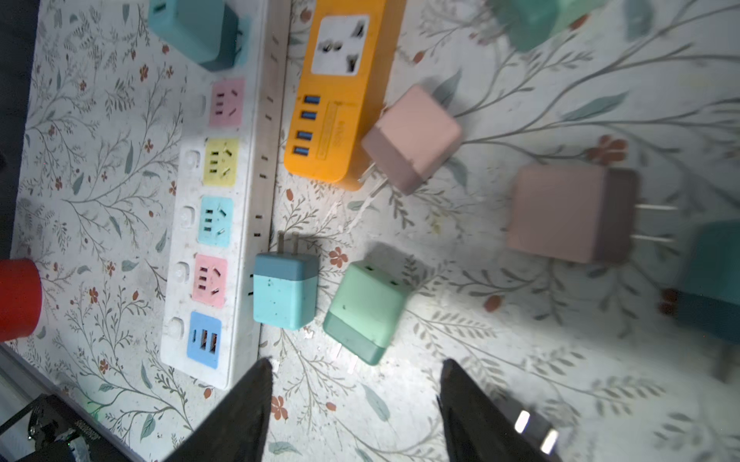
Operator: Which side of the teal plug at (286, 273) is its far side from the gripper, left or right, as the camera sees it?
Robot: Left.
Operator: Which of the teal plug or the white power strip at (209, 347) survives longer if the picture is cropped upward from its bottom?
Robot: The teal plug.
